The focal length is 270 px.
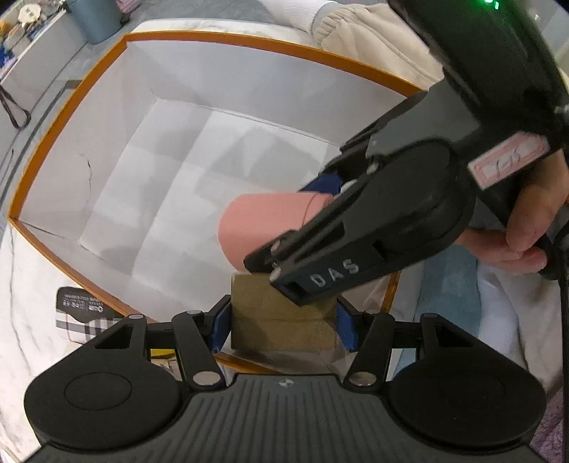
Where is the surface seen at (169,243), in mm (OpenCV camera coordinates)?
(-104, 5, 224)

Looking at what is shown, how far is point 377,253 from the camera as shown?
78mm

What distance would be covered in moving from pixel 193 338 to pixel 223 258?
0.14m

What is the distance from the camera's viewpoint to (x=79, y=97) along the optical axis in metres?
0.15

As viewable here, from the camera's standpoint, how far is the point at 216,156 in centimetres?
24.4

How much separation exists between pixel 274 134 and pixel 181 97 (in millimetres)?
123

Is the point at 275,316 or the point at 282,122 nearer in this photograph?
the point at 275,316

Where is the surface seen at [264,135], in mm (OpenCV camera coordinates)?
(-20, -100, 249)

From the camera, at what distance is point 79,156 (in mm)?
179

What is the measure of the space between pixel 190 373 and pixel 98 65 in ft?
0.80

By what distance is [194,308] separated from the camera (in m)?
0.21

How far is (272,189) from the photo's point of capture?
0.775ft

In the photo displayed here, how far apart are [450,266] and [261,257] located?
7.44 inches

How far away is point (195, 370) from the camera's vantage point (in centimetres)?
6.4

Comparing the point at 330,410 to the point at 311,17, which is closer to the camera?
the point at 330,410

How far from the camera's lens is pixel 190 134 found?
0.819ft

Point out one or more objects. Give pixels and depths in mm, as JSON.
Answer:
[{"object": "brown gold block", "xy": [280, 318], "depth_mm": 134}, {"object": "pink bottle", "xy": [263, 228], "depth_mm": 146}, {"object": "white sock", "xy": [294, 12], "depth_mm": 293}]

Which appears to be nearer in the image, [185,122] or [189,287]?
[189,287]
